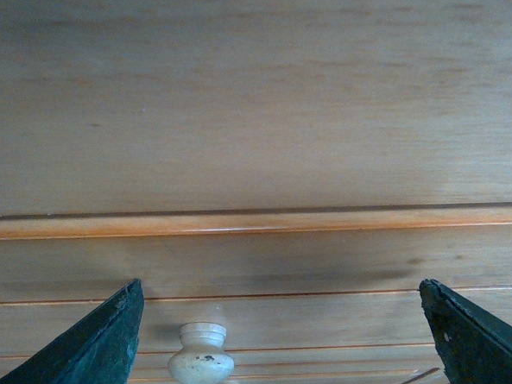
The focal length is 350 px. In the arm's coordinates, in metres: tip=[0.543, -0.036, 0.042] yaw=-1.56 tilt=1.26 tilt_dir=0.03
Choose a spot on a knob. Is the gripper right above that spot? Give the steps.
Knob: at (200, 353)
Where the gripper would land: (275, 286)
Gap right in the picture ≈ -0.027 m
Gap up in the picture ≈ -0.008 m
Picture right, in the arm's axes = (cos(yaw), sin(yaw)) = (cos(-1.56), sin(-1.56)) = (0.011, -1.000)
Picture up, in the arm's axes = (-sin(yaw), cos(yaw)) = (1.000, 0.011)
Move = gap right × picture right + gap up × picture up = -0.027 × (0.011, -1.000) + (-0.008) × (1.000, 0.011) = (-0.008, 0.027) m
Goal = tip + move = (0.543, -0.036) + (-0.008, 0.027) = (0.535, -0.009) m
Distance to move = √((-0.008)² + 0.027²) = 0.028 m
Lined up (within 0.02 m)? 0.028 ≥ 0.02, so no
